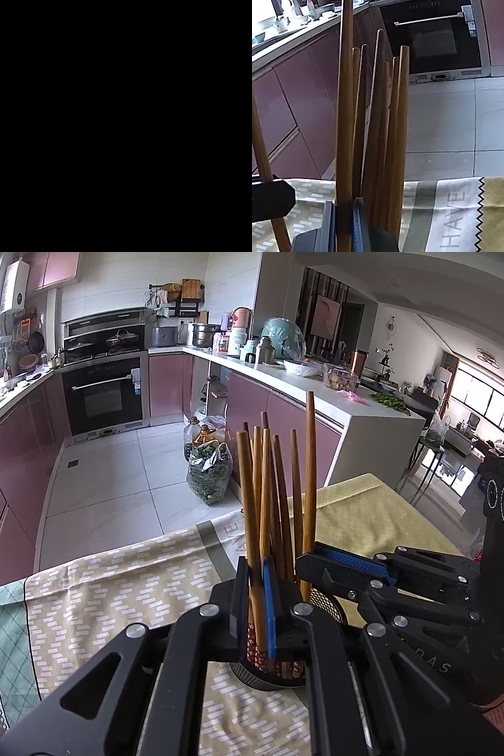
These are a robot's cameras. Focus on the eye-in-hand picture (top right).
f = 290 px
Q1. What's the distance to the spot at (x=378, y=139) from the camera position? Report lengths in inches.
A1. About 4.8 inches from the camera.

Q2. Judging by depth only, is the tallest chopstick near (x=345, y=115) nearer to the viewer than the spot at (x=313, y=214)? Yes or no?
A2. Yes

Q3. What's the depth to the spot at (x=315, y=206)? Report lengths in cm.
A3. Its depth is about 33.6 centimeters.

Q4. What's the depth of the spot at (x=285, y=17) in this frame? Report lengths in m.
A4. 2.208 meters, roughly.

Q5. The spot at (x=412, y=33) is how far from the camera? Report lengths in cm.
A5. Somewhere near 229.9 centimeters.

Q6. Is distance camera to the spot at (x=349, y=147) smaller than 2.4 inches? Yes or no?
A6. No

